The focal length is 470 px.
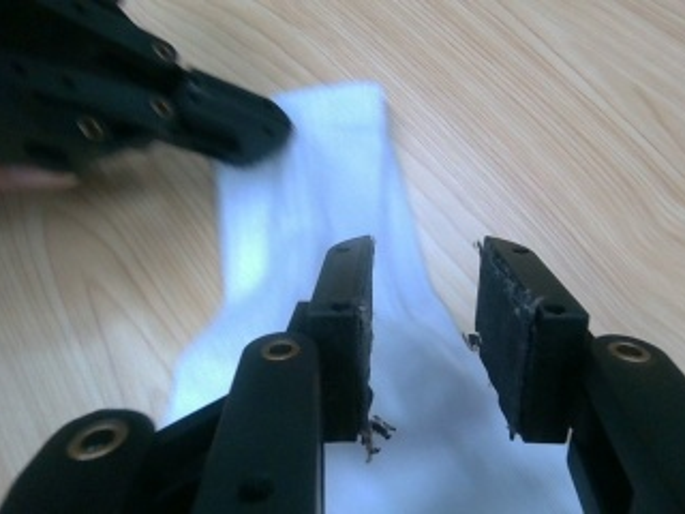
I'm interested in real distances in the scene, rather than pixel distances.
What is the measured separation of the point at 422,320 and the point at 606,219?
82 millimetres

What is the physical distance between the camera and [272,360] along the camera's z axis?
6.8 cm

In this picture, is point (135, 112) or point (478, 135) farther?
point (478, 135)

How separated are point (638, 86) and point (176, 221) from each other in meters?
0.20

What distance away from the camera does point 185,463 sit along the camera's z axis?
0.06 metres

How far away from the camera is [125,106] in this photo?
14.0 cm

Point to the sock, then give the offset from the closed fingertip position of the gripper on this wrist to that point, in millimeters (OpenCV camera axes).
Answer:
(302, 193), offset (-33, -30, 68)

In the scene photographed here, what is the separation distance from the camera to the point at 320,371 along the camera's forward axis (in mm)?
70

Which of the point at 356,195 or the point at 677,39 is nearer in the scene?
the point at 356,195

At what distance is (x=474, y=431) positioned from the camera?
0.467 feet

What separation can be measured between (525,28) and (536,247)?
0.375ft

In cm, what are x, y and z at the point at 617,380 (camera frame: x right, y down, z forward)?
(3.8, 1.7, 6.0)

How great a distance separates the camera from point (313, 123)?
7.50 inches

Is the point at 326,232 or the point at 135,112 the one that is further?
the point at 326,232

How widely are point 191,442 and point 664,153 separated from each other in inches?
7.95

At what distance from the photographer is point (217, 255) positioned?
177mm

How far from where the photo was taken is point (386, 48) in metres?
0.21

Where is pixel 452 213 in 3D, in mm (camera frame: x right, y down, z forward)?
(43, -17, 176)
